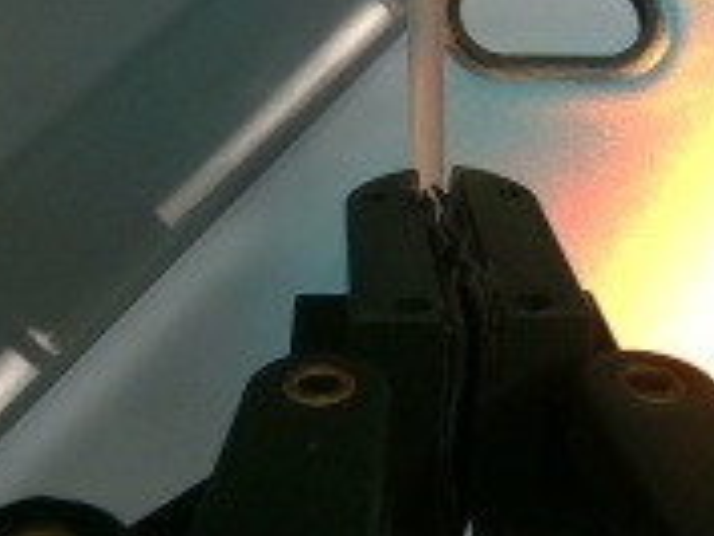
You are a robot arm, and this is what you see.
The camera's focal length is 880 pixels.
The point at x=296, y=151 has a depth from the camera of 17 cm.
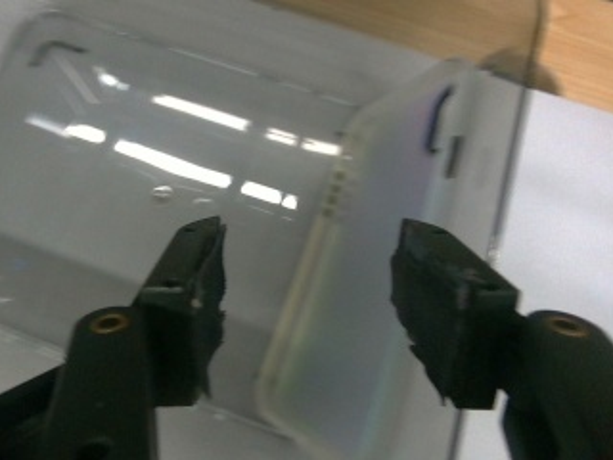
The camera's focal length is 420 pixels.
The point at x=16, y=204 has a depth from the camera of 19 cm.
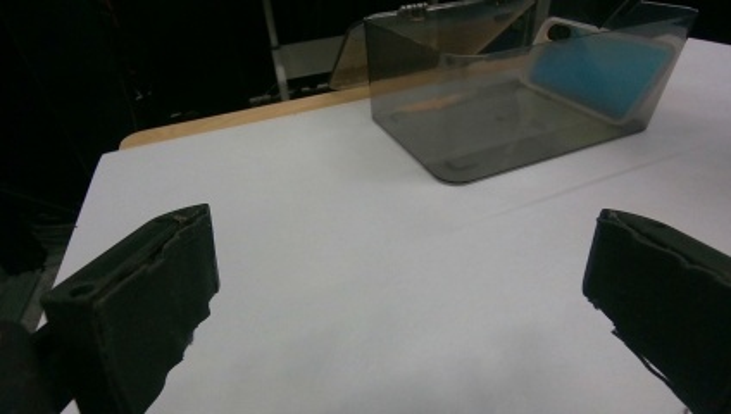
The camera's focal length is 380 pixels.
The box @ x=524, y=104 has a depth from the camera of 27 cm.
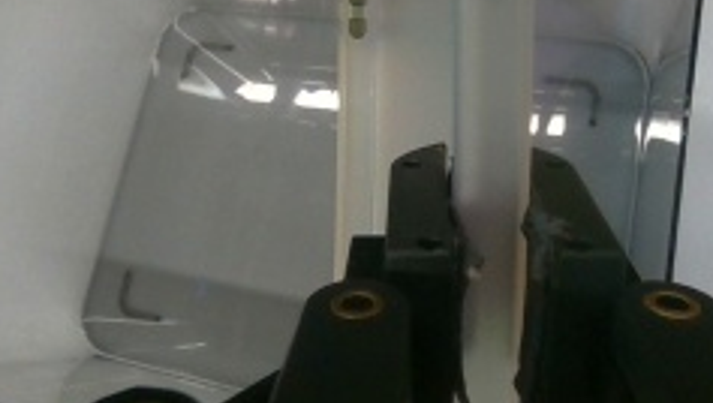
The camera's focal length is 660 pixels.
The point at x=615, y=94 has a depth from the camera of 25 cm.
